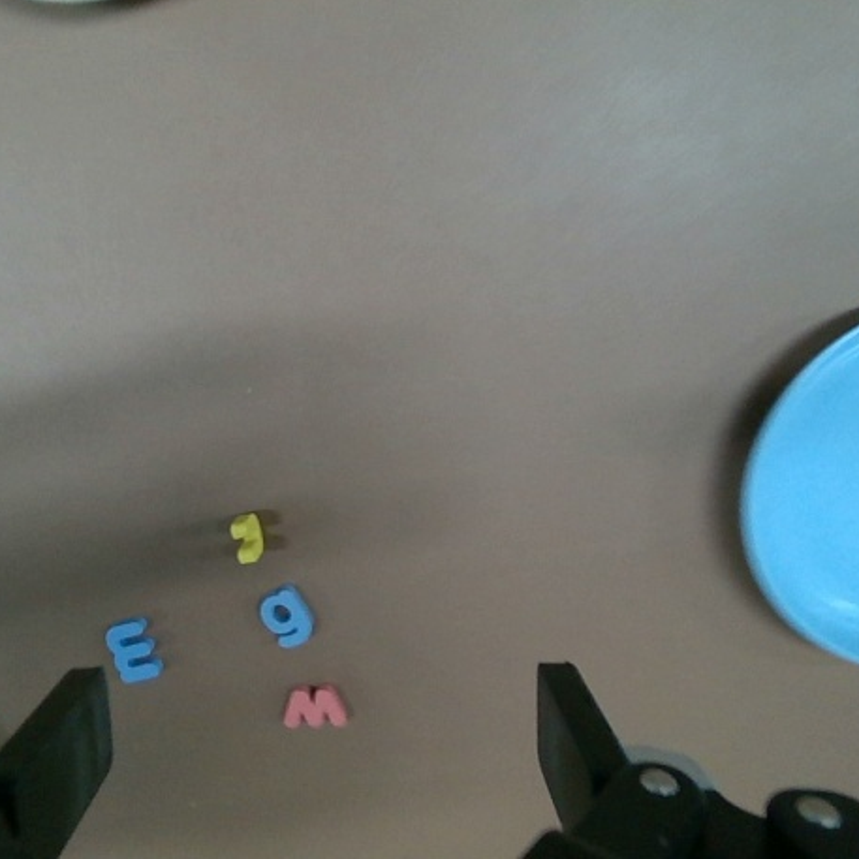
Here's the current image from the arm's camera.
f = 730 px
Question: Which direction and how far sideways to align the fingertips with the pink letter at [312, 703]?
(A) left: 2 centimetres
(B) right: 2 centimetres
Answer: A

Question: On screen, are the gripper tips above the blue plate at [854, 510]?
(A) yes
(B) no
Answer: B

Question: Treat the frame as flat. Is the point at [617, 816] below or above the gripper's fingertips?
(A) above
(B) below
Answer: B

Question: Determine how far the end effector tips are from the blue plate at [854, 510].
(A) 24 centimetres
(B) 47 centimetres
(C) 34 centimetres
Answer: C

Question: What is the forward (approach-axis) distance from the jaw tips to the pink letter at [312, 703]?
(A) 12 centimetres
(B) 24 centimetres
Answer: B

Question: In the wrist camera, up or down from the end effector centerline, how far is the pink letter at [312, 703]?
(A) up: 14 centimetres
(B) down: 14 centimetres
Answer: B

